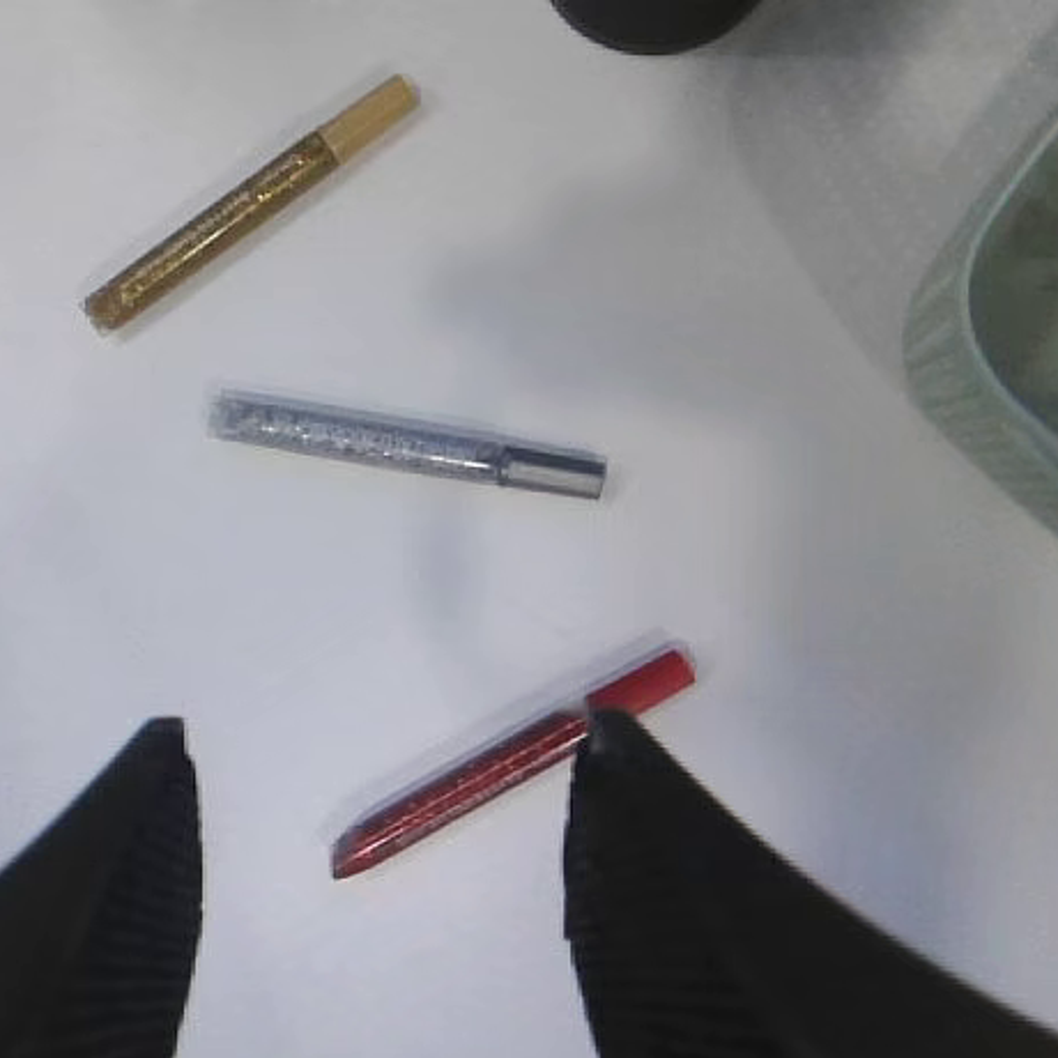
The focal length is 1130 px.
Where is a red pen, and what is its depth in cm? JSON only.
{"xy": [518, 757], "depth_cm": 35.1}
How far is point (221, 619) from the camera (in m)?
0.377
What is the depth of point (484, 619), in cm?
36.5
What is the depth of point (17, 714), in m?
0.387
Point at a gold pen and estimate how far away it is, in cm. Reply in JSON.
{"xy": [304, 162], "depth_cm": 36.9}
